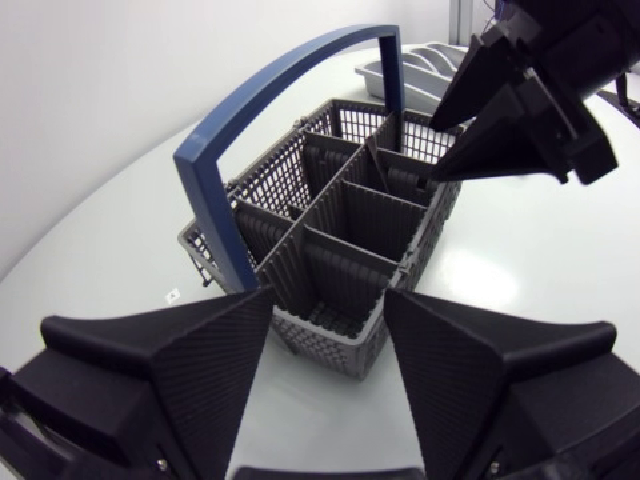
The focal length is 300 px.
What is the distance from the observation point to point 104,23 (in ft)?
1.090

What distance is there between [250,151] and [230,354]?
1.447 feet

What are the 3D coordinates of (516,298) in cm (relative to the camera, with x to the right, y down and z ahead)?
(19.4, 6.1, 25.2)

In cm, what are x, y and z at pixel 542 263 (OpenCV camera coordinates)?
(24.2, 3.0, 26.7)

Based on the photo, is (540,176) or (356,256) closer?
(356,256)

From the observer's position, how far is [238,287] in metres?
0.164

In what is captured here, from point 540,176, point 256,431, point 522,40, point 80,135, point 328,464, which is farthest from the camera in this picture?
point 80,135

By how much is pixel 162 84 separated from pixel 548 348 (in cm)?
67.3

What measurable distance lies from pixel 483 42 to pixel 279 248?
0.201m

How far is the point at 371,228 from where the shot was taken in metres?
0.250

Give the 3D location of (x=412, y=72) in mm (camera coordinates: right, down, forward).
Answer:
(175, -315, 490)

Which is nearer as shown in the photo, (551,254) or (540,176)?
(551,254)

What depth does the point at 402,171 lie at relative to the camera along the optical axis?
247 millimetres

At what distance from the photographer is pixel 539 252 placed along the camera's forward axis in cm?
27.5

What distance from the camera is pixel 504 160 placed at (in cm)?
13.7

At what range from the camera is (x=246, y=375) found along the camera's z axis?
0.278 feet

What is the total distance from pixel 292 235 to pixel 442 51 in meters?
0.652

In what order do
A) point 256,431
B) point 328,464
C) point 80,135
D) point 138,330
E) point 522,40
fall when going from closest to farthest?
point 138,330 < point 522,40 < point 328,464 < point 256,431 < point 80,135

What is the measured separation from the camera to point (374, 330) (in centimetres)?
16.4

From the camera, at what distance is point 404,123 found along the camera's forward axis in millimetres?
283

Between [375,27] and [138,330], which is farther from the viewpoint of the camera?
[375,27]

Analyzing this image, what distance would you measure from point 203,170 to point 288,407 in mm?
209

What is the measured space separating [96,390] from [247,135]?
1.717ft
